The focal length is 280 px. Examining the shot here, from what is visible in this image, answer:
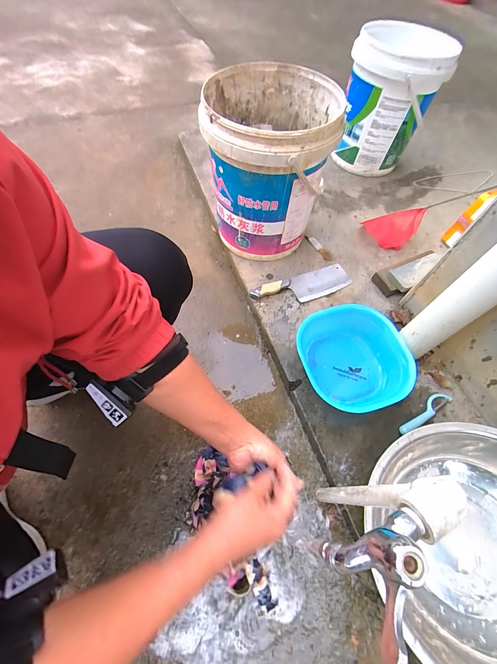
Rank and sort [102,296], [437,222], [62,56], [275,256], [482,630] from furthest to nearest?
[62,56] > [437,222] > [275,256] > [482,630] > [102,296]

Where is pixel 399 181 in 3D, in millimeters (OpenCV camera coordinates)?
(559, -556, 1035)

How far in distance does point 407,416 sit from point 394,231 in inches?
21.40

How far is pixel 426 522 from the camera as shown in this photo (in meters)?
0.223

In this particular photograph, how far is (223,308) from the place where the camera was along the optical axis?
0.819 metres

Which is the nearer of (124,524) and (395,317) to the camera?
(124,524)

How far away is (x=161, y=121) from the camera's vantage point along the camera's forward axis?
1259 millimetres

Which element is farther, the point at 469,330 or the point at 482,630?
the point at 469,330

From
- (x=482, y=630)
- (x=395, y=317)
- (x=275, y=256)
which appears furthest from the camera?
(x=275, y=256)

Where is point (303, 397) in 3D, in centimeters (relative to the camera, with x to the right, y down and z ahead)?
(12.5, 15.0, 64.3)

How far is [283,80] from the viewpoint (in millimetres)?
672

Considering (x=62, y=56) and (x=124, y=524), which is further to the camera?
(x=62, y=56)

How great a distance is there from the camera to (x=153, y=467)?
1.958 ft

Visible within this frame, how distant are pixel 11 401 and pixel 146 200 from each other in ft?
3.029

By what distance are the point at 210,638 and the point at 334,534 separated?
285mm

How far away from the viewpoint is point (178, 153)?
3.757 ft

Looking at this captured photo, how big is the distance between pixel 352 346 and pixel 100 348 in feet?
1.887

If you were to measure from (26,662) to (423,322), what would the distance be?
2.305 ft

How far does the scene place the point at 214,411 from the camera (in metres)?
0.386

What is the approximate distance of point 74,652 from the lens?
21.5 cm

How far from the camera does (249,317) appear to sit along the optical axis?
2.653 ft

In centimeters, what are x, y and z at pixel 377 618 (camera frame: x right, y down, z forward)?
(23.0, 50.9, 49.9)

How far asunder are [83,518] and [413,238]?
1.125 metres
